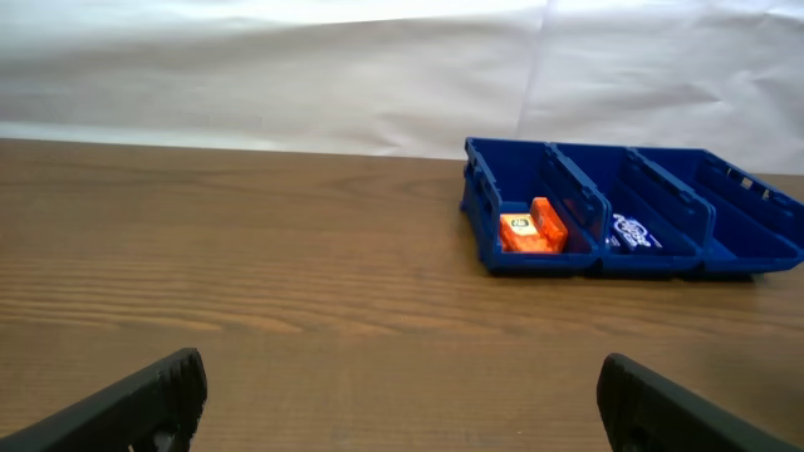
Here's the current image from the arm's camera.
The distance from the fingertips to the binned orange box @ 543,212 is 35.4 centimetres.
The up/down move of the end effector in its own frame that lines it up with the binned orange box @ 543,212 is 9.7 centimetres down.
